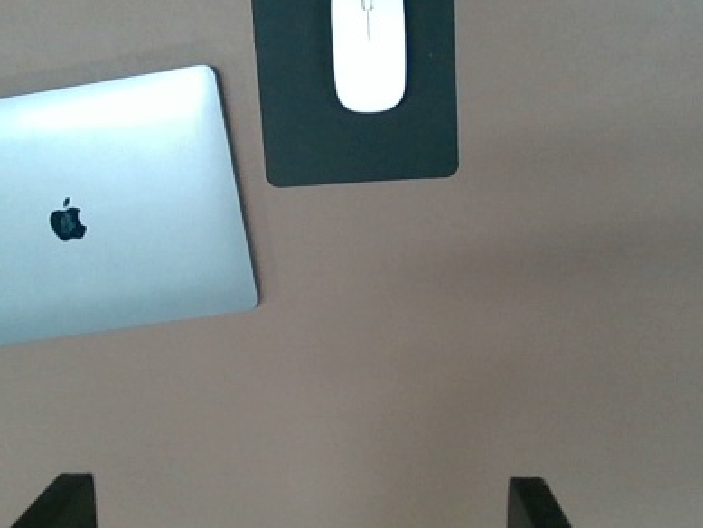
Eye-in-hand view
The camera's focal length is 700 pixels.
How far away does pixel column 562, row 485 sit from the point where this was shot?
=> Approximately 67.5 cm
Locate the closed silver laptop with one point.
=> column 60, row 234
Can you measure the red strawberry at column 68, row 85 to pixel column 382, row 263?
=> I can't tell, because I don't see any red strawberry.
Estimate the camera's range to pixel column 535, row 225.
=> Approximately 61.2 cm
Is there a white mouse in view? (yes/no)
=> Yes
